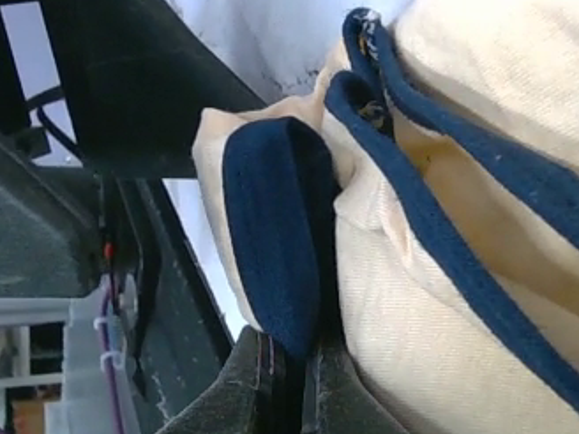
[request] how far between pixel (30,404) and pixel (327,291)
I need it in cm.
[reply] approximately 302.2cm
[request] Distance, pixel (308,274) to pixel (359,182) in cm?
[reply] approximately 2.0cm
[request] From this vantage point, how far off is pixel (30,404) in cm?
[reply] approximately 285.1cm
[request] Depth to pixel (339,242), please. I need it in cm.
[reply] approximately 12.0cm
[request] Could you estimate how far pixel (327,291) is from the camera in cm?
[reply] approximately 12.7cm
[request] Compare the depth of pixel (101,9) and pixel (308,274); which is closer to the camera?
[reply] pixel (308,274)
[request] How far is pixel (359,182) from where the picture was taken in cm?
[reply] approximately 11.4cm
